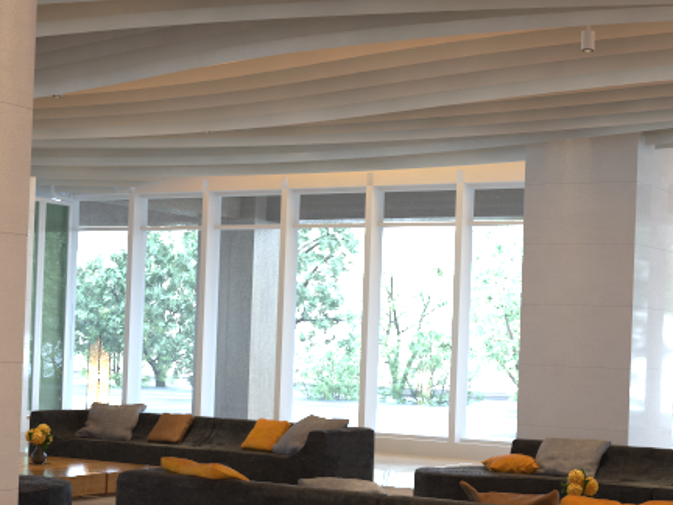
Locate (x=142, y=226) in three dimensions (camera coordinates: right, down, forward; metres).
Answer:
(-2.83, -0.36, 20.71)

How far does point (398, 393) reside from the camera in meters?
18.1

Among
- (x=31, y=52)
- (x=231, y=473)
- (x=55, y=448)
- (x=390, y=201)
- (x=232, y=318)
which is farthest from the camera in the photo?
(x=232, y=318)

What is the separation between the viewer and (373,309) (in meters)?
18.3

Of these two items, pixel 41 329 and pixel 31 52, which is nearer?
pixel 31 52

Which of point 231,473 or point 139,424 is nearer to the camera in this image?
point 231,473

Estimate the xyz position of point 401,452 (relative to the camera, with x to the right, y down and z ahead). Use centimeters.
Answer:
(83, 259, 1778)

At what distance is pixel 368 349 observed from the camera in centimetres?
1822

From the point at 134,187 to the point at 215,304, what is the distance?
2.20 metres

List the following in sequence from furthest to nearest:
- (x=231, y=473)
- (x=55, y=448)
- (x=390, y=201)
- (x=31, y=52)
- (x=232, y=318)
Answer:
(x=232, y=318) > (x=390, y=201) > (x=55, y=448) > (x=231, y=473) > (x=31, y=52)

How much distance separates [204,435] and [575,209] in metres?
4.46

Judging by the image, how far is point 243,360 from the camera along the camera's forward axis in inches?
771

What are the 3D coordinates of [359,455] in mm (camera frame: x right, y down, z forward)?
(215, 1946, 13167)

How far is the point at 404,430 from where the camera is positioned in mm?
18030

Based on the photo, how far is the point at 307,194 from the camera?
19.2m

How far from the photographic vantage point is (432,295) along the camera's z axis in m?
17.9

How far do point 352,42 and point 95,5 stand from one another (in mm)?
1776

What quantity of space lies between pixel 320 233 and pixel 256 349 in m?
1.92

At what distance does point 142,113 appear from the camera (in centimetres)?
1457

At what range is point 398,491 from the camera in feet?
42.7

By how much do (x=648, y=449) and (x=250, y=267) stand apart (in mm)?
8975

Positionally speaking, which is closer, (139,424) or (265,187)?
(139,424)

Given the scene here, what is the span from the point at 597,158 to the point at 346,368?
589cm
